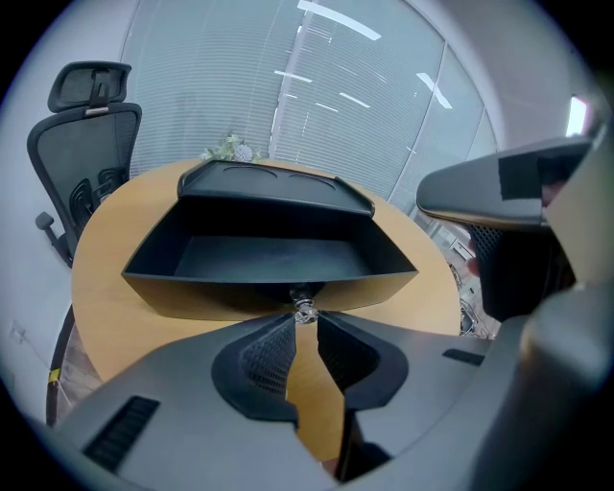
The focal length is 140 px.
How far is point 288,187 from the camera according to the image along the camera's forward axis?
0.176 metres

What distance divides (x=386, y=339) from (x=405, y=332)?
15mm

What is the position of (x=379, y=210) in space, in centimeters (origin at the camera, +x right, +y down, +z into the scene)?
(25.0, -11.2, 45.1)

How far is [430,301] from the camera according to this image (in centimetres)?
18.0

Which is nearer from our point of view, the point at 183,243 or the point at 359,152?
the point at 183,243

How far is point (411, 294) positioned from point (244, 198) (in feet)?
0.822

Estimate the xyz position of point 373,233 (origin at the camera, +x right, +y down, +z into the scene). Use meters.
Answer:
(0.090, -0.014, 0.181)

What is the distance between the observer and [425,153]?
3.110 ft

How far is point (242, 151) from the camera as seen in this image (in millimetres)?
390

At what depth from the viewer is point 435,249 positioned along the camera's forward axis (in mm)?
350

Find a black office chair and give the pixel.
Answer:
[82,144]

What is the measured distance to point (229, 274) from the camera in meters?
0.138

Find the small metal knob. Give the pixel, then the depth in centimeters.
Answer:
(304,307), 10.8 centimeters

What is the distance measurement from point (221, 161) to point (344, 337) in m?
0.276

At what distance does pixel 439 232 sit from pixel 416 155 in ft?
4.412

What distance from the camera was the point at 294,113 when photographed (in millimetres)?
642

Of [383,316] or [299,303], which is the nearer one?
[299,303]

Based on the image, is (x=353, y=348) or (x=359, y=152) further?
(x=359, y=152)

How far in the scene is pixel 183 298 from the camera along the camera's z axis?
0.096 m
